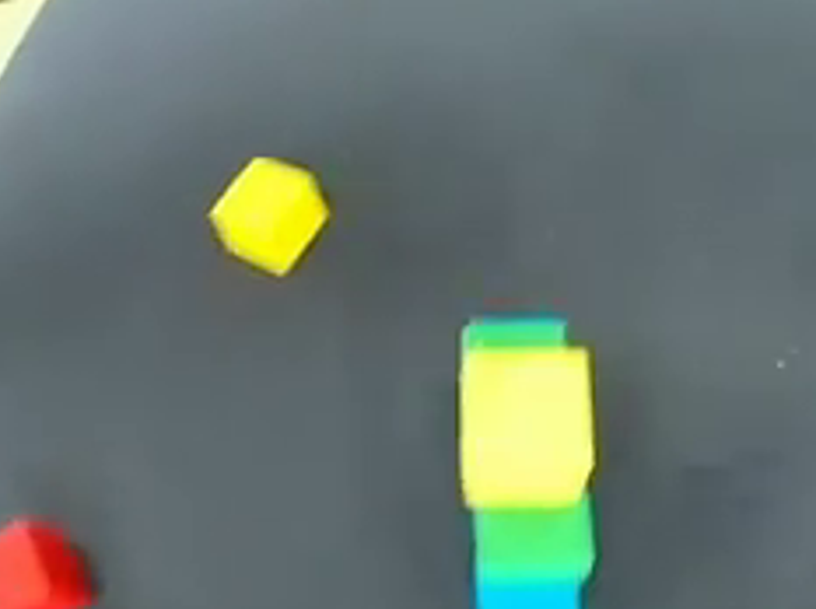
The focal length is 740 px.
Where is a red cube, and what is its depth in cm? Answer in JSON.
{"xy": [33, 586], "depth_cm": 21.3}
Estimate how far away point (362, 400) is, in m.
0.27
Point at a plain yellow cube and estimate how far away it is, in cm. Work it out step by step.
Location: (523, 400)
Edges: (527, 348), (527, 505)
Span in the image = 505 - 348 = 157 px
Physical span ≈ 3.9 cm
Depth = focal length * physical span / span in the image = 740 * 3.9 / 157 = 18.4 cm
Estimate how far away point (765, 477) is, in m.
0.26
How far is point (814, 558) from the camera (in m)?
0.25
